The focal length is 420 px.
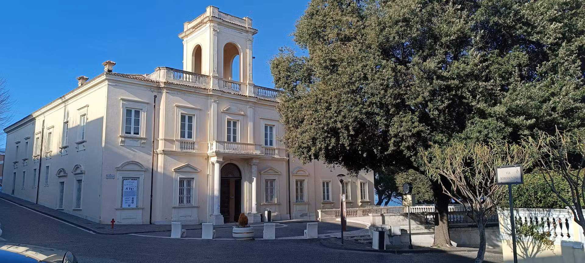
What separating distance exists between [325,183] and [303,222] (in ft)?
19.0

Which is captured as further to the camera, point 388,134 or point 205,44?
point 205,44

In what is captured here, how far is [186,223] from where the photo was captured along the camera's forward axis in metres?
25.0

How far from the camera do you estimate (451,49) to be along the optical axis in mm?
14148

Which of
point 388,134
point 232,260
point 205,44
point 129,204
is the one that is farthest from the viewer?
point 205,44

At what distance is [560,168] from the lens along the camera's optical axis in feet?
33.7

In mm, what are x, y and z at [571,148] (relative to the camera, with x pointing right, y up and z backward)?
(6621, -394, -10023)

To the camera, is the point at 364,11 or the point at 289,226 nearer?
the point at 364,11

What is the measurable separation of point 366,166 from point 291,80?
4855 millimetres

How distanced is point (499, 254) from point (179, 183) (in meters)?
17.6

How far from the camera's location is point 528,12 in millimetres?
13375

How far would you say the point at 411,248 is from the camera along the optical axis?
15891 mm

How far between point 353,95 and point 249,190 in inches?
603

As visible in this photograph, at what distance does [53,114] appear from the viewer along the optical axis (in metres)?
30.6

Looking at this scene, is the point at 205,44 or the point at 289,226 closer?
the point at 289,226

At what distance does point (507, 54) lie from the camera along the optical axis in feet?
44.6

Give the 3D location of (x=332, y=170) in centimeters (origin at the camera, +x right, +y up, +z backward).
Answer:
(316, -309, -3312)

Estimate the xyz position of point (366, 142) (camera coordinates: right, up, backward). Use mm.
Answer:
(2658, -413, -15273)

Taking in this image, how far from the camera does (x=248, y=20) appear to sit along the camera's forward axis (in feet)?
99.1

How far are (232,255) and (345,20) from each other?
9192mm

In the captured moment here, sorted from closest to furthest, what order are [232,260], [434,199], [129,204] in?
[232,260]
[434,199]
[129,204]

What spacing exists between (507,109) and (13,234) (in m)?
18.2

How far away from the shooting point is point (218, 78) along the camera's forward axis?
90.8 ft
